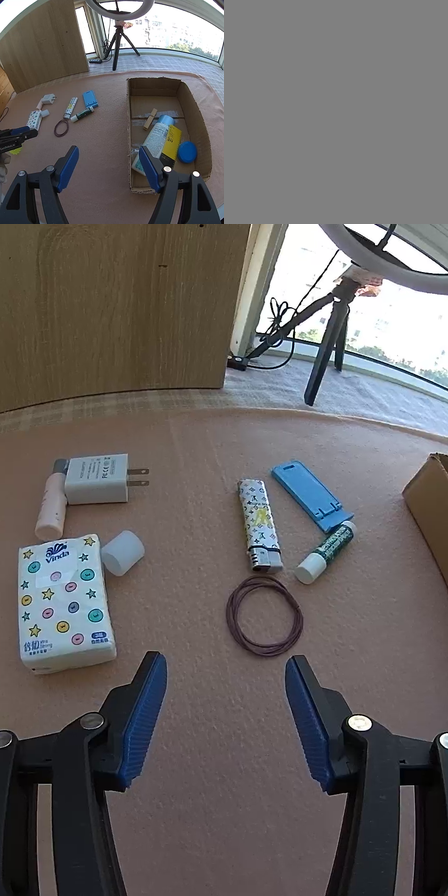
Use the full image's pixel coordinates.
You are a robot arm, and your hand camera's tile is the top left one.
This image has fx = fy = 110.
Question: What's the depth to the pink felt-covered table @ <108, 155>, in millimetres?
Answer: 222 millimetres.

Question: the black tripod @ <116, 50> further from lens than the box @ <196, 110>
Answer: Yes.

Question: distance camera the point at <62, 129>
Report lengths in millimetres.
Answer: 279 millimetres.

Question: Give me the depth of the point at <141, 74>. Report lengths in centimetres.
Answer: 37 centimetres.

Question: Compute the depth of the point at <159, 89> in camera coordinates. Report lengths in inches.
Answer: 11 inches.

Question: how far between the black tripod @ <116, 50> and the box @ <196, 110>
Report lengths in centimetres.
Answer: 35 centimetres.

